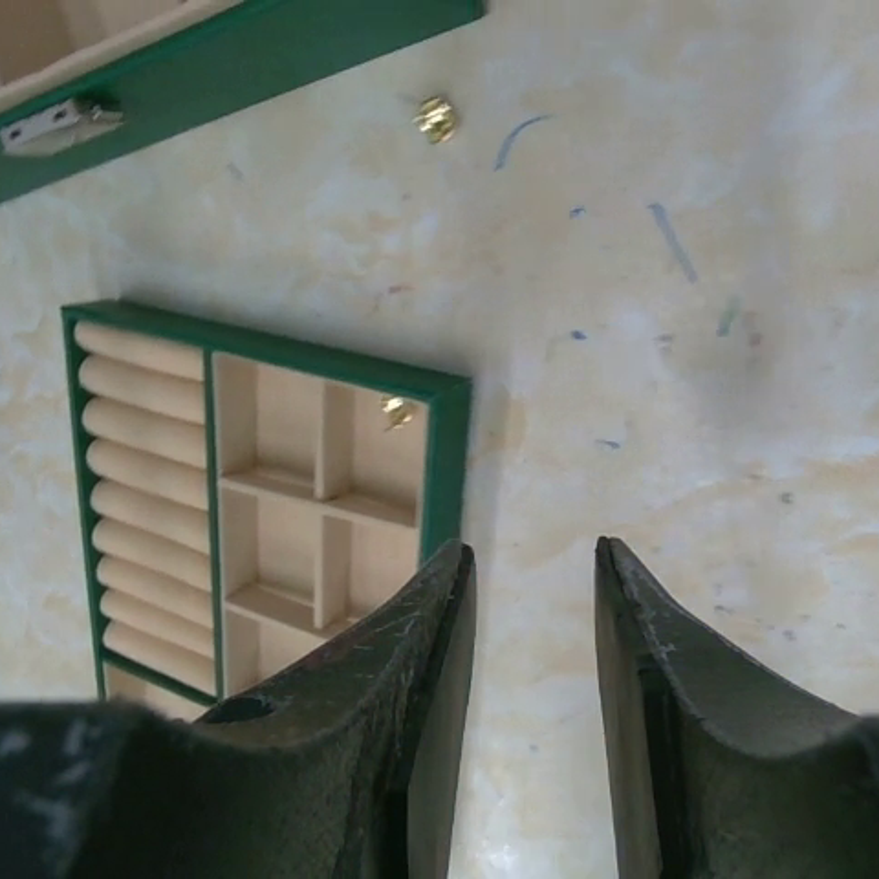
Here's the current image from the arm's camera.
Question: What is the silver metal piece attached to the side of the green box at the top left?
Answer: A metal latch or hinge

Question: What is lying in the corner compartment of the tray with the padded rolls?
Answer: A small shiny gold object

Question: how much distance between gripper fingers and the green box at x=145, y=94
In meters, please.
Answer: 0.178 metres, roughly.

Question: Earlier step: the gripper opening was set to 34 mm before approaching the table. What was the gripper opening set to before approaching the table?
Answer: 34 mm

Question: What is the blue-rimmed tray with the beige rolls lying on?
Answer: The tray's rim is green, not blue; it's on a pale, mottled surface

